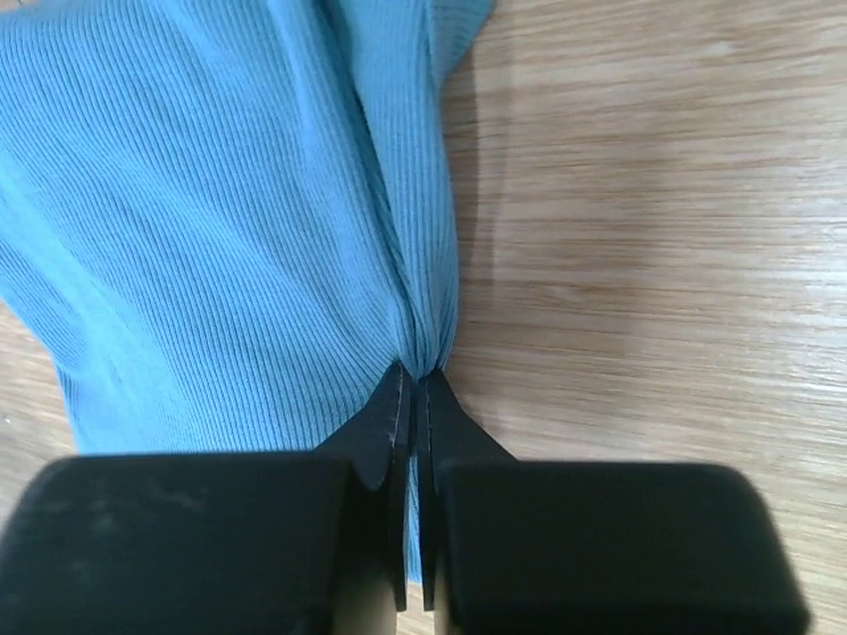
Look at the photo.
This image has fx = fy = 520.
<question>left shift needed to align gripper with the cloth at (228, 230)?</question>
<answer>yes</answer>
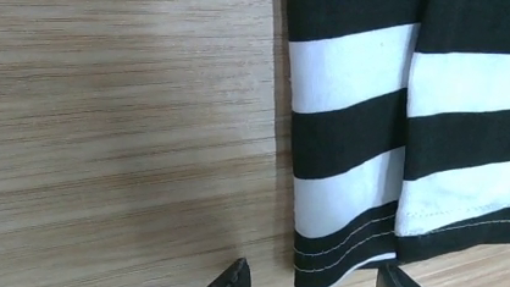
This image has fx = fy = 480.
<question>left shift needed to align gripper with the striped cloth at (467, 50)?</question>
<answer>no</answer>
